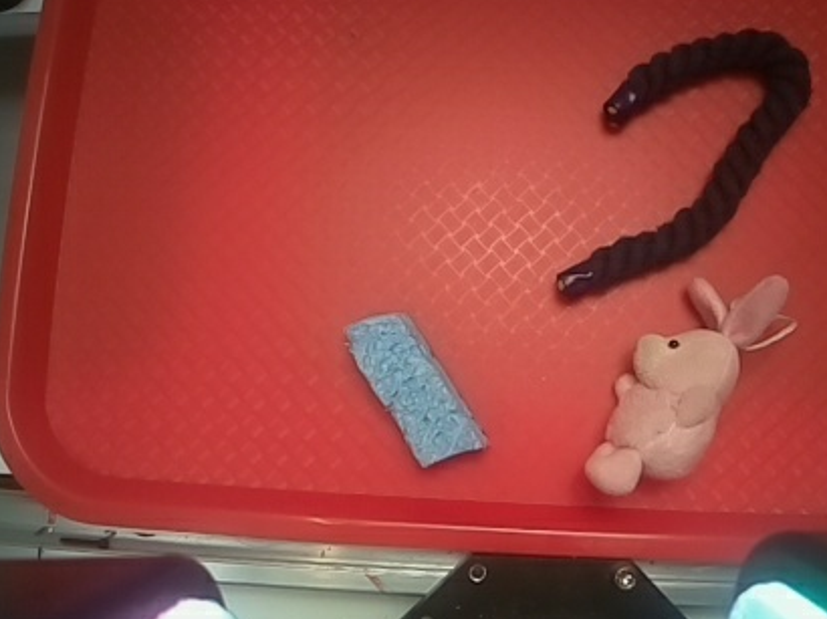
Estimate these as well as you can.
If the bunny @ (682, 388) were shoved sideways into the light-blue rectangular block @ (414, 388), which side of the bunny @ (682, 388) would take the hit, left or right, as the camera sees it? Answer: left
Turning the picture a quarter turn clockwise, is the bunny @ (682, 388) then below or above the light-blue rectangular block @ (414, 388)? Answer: below
